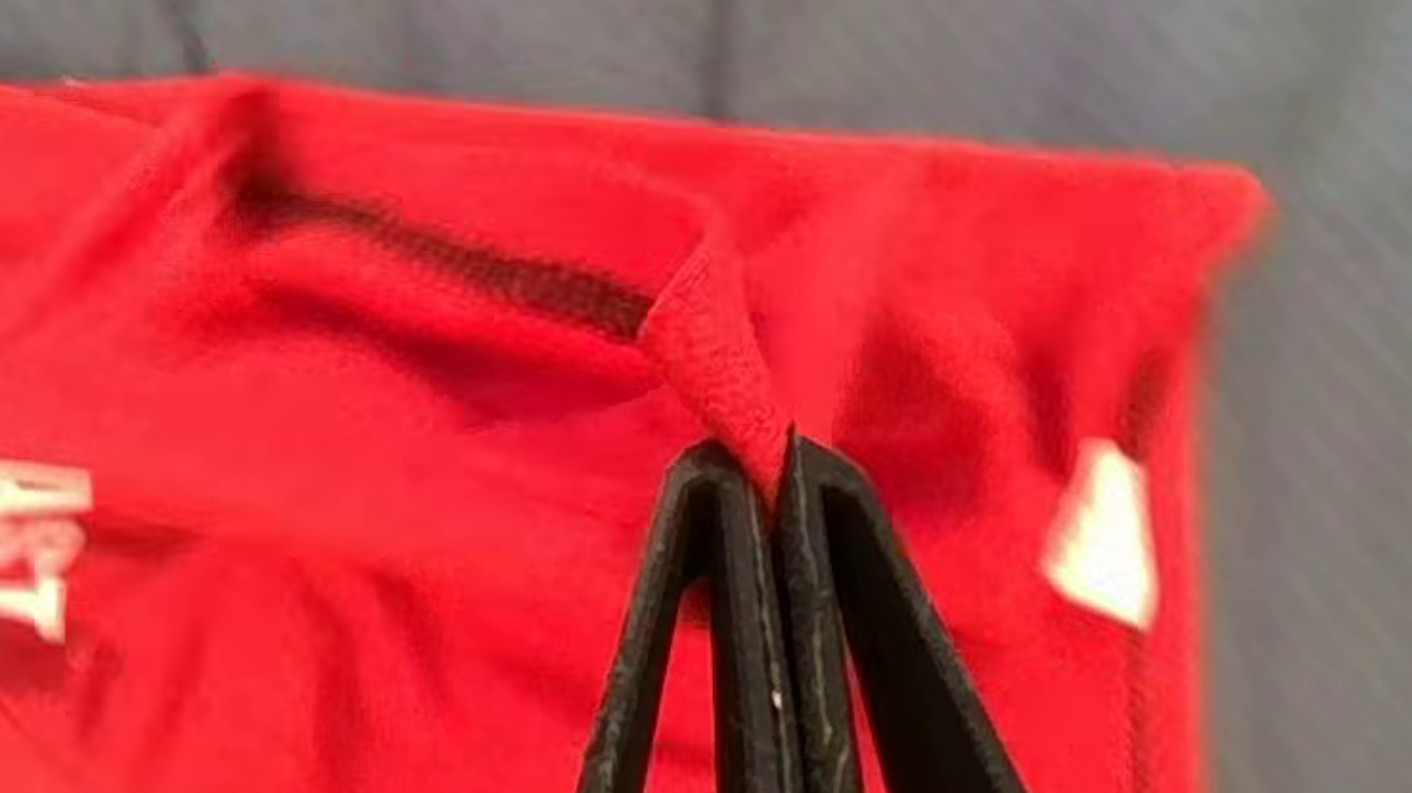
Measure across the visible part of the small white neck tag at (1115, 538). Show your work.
Real span ≈ 2.8 cm
Edge pixels: (1088, 610), (1143, 469)
Span in the image = √((1143 − 1088)² + (610 − 469)²) = 151 px
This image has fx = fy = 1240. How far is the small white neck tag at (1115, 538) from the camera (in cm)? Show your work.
Distance from the camera = focal length × real span / span in the image = 1240 × 2.8 / 151 = 23.0 cm
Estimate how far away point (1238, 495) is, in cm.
22.9
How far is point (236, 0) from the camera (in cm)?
27.7
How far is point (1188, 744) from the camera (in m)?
0.22
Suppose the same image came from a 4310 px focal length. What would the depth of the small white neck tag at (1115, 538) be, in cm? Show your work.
Distance from the camera = focal length × real span / span in the image = 4310 × 2.8 / 151 = 79.9 cm
